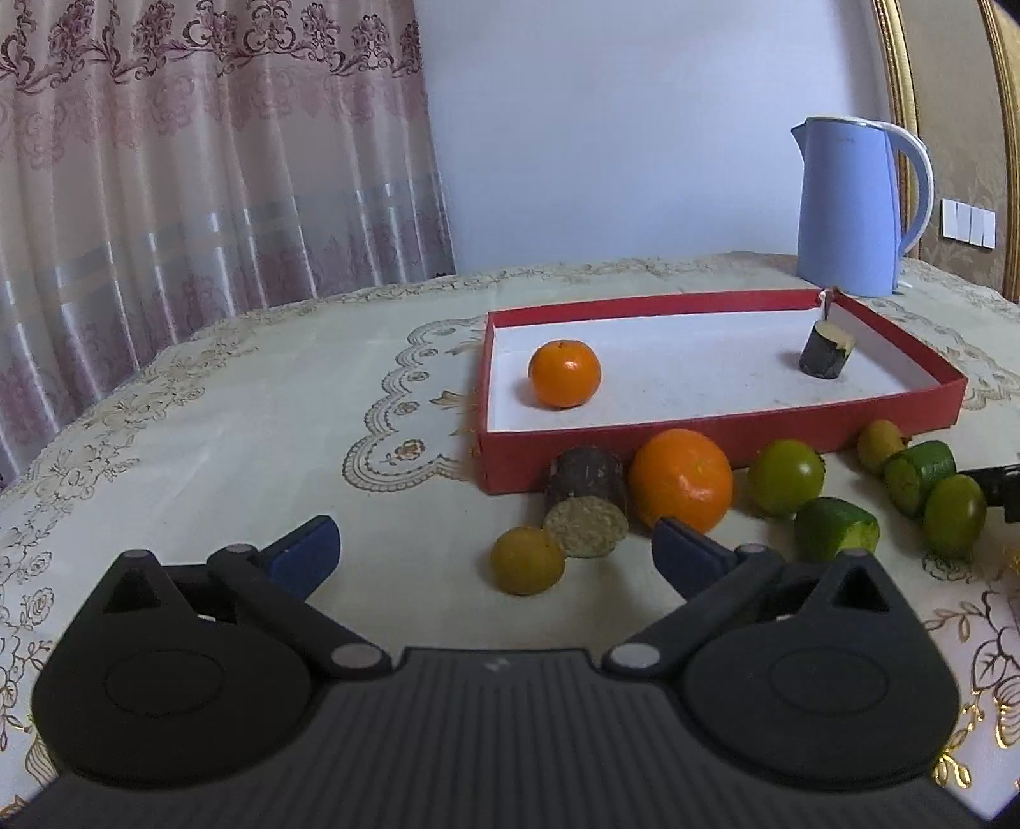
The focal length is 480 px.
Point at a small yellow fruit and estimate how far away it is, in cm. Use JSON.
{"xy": [526, 559], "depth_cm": 15.9}
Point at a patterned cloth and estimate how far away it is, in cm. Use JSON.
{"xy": [256, 427], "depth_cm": 31.4}
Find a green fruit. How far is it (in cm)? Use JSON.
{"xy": [788, 470], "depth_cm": 17.0}
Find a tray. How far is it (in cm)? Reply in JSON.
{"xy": [709, 364], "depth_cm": 31.6}
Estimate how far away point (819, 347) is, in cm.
27.3
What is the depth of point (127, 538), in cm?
20.7
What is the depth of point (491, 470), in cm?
21.4
